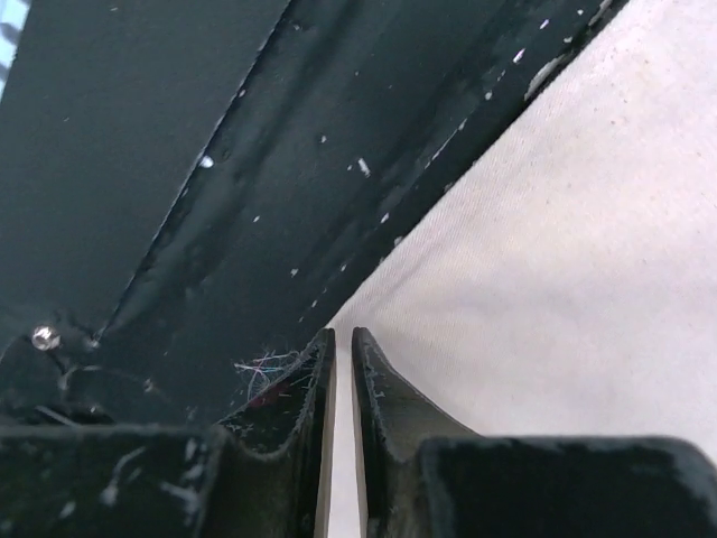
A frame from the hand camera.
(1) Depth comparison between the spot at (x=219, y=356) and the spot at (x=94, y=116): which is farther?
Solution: the spot at (x=219, y=356)
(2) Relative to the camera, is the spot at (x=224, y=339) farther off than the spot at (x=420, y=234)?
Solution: yes
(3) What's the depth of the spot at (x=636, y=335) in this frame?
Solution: ~147mm
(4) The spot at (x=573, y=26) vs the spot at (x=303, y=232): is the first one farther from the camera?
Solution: no
